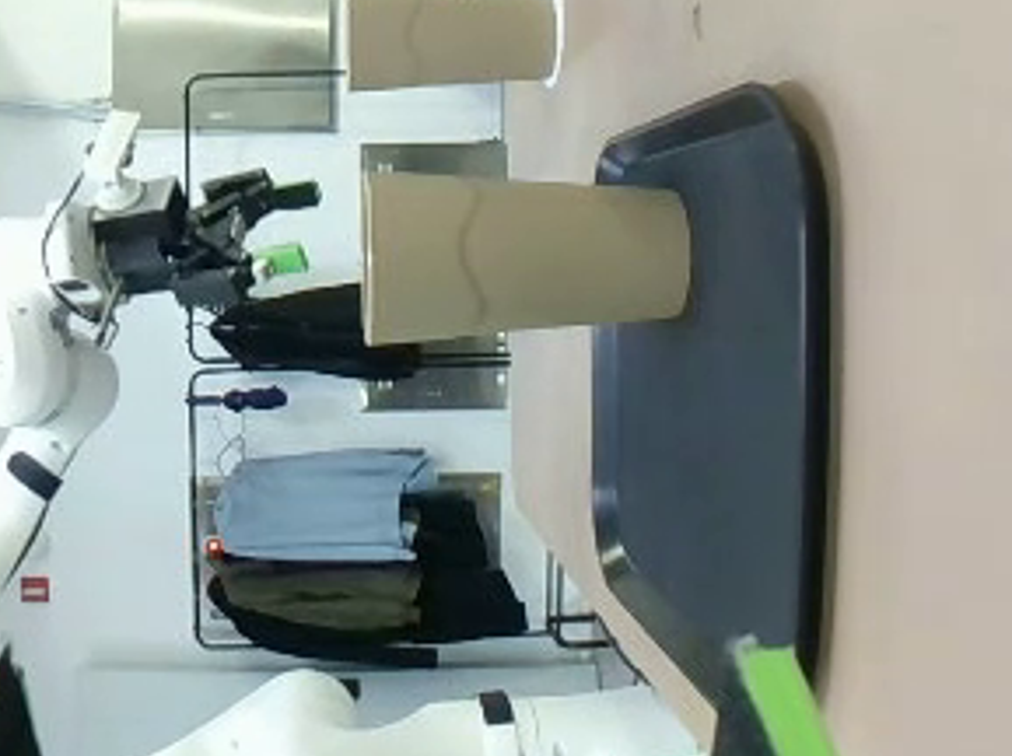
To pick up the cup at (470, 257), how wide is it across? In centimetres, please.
I'd put it at 6.8 cm.

